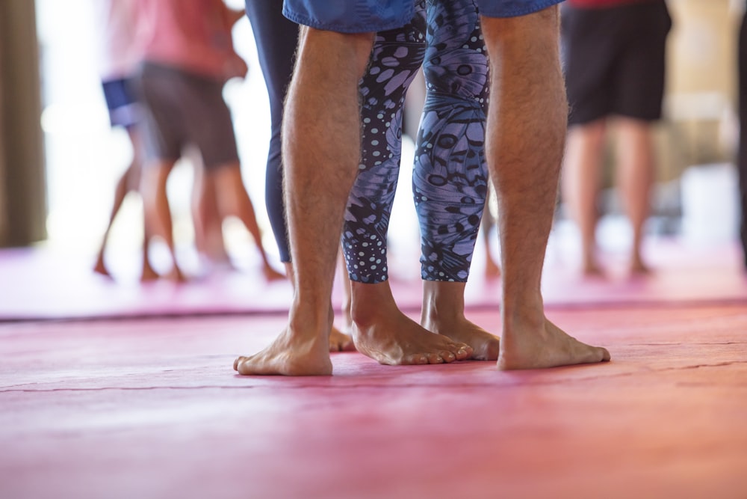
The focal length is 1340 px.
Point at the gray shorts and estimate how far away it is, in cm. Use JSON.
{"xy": [185, 116], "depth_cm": 484.8}
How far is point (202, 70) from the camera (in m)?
4.814
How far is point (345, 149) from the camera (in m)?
2.750
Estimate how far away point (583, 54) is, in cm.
474.1
